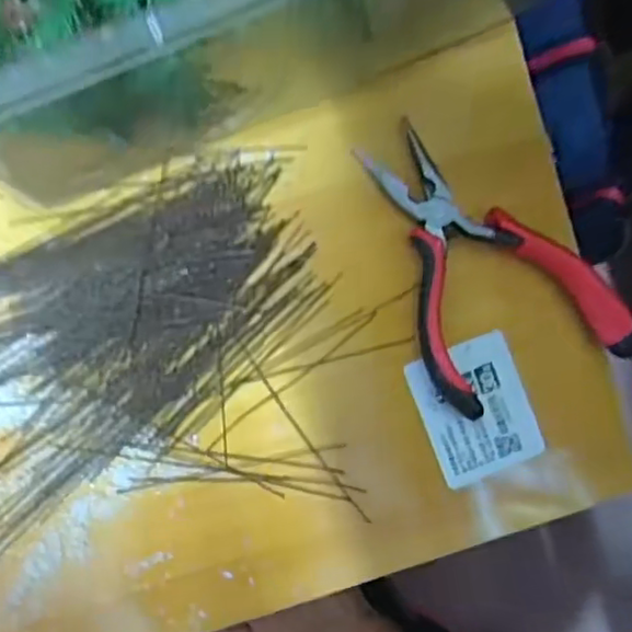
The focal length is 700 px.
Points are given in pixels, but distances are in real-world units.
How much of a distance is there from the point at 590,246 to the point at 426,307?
0.462 metres

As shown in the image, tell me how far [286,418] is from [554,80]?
0.524m

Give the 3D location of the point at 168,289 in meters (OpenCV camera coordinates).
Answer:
(-0.062, -0.011, 0.294)

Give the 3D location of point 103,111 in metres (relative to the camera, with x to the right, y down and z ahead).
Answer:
(-0.090, -0.086, 0.304)

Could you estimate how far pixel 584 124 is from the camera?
699 millimetres

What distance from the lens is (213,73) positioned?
0.313 metres

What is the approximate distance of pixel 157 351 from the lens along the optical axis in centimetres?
29.2

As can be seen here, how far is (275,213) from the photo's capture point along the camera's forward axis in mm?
317

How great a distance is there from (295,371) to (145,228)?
88mm

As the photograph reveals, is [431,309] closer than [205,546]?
No

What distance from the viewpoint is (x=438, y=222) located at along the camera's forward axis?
1.053 feet

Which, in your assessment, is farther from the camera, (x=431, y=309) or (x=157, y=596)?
(x=431, y=309)

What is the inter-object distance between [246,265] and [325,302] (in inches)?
1.51

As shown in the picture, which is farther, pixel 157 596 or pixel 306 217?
pixel 306 217

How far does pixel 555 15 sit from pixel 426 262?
1.632 feet

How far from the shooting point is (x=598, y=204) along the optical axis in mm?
704

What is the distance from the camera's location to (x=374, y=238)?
32.5 cm

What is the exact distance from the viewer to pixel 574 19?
0.716 metres

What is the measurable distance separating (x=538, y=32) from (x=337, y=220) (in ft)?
1.635

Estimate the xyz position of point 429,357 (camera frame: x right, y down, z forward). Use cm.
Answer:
(4.9, 1.9, 31.2)

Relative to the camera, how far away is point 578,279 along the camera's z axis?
32.7 centimetres
